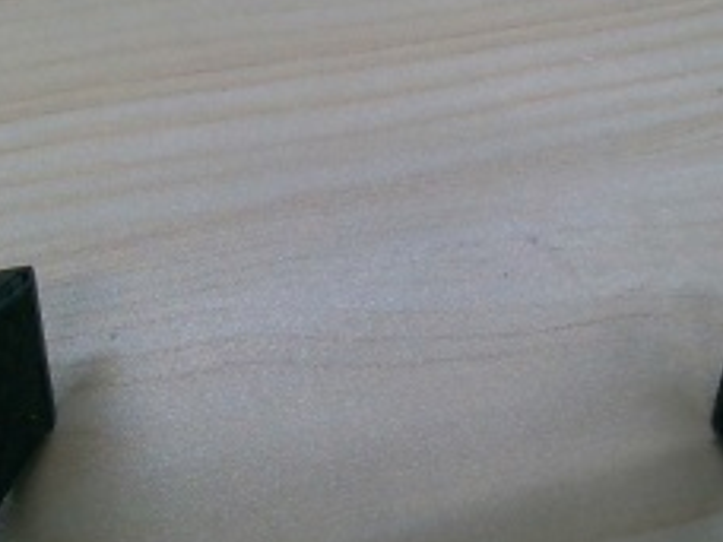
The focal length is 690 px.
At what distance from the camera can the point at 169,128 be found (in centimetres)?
11.9

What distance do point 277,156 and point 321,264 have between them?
0.071 ft

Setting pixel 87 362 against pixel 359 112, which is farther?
pixel 359 112

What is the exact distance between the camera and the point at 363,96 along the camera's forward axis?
124mm

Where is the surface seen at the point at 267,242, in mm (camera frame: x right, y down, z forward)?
(-15, -5, 111)

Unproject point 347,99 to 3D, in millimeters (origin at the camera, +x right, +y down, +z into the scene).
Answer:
(-3, -30, 123)

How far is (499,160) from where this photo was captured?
0.392ft

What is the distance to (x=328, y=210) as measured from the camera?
11.4cm

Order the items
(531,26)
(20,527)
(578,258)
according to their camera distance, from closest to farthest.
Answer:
(20,527) → (578,258) → (531,26)

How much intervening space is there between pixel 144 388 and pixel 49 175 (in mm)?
42

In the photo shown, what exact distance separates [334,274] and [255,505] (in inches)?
1.46

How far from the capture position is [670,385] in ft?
0.34

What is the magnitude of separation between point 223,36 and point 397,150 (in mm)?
40

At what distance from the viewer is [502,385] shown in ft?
0.34

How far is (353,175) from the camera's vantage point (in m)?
0.12

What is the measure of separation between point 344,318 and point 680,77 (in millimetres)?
78

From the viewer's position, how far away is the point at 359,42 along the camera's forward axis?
5.08 inches

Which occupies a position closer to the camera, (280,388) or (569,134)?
(280,388)

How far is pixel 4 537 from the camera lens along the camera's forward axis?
3.54 inches

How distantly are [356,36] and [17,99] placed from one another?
6.2cm

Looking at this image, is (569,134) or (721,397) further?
(569,134)

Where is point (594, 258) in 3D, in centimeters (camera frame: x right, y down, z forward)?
(3.7, -0.2, 11.2)

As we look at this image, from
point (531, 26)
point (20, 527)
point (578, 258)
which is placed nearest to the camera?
point (20, 527)
